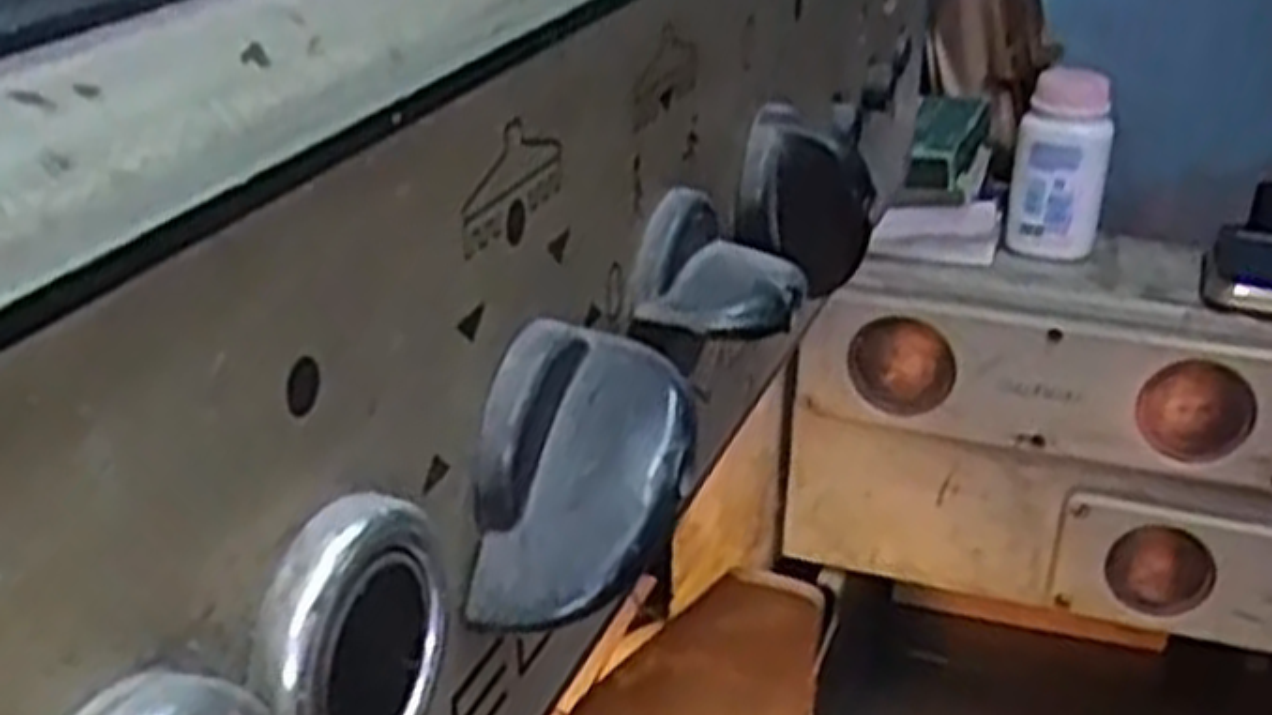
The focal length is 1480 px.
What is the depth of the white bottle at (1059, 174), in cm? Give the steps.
Edge pixels: (1078, 67), (1046, 260)
Real size ≈ 9.0 cm
Size in the image = √((1078 - 1046)² + (260 - 67)²) = 196 px
Distance from the camera = focal length × real size / size in the image = 1480 × 9.0 / 196 = 68.0 cm
